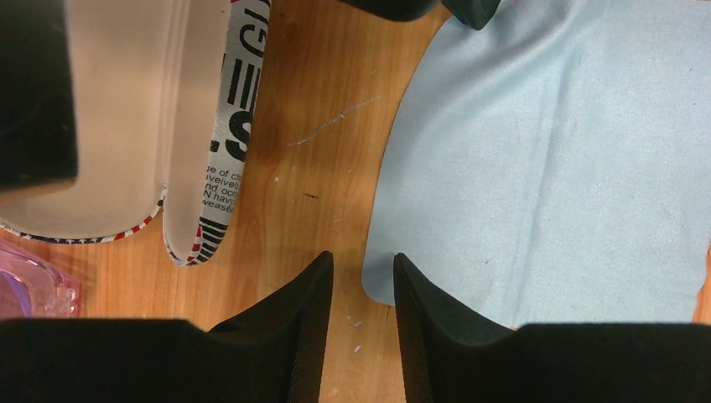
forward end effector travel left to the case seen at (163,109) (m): 0.050
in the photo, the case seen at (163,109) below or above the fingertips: above
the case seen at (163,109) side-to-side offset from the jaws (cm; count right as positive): -8.7
